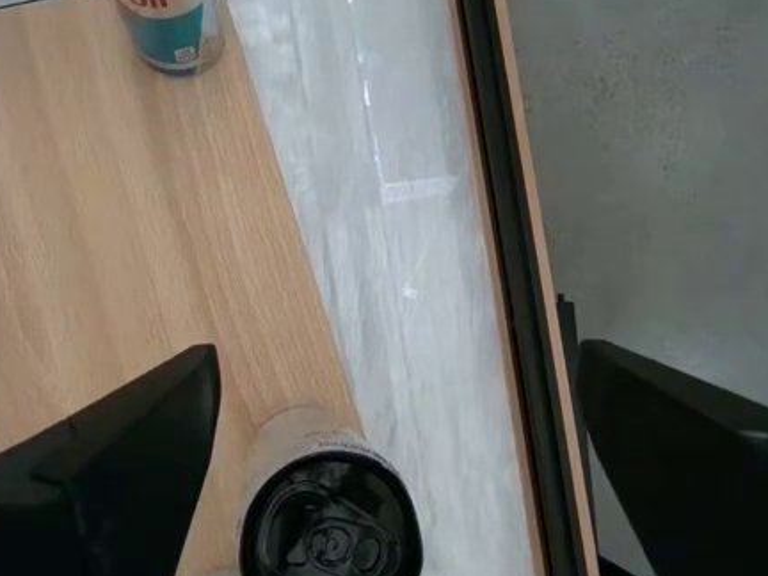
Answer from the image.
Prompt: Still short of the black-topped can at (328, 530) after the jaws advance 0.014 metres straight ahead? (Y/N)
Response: Y

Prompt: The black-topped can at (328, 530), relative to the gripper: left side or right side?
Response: Left

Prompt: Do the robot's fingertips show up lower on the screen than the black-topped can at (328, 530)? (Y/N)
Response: N

